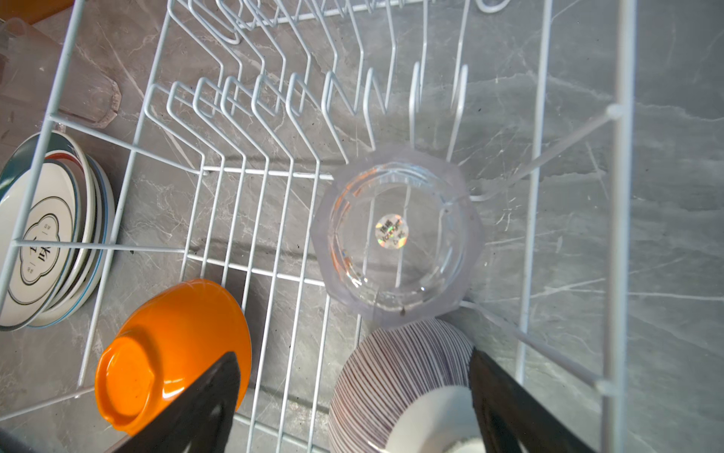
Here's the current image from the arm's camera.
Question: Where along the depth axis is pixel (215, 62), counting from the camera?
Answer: 301 mm

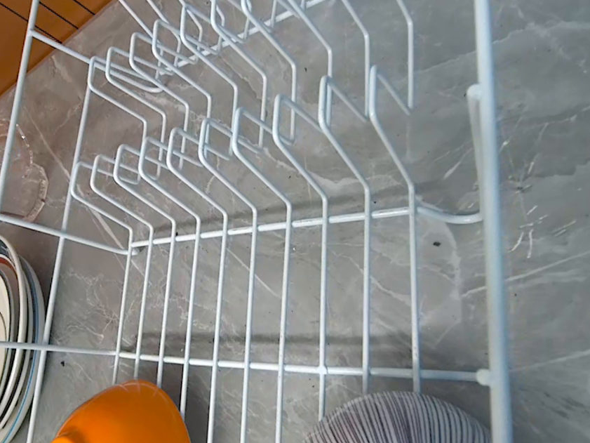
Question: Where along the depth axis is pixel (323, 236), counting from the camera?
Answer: 301 mm

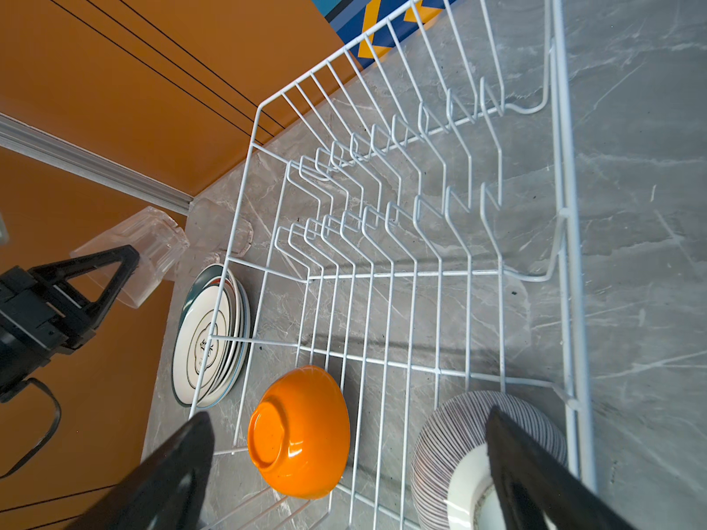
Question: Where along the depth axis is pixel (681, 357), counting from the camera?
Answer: 188 mm

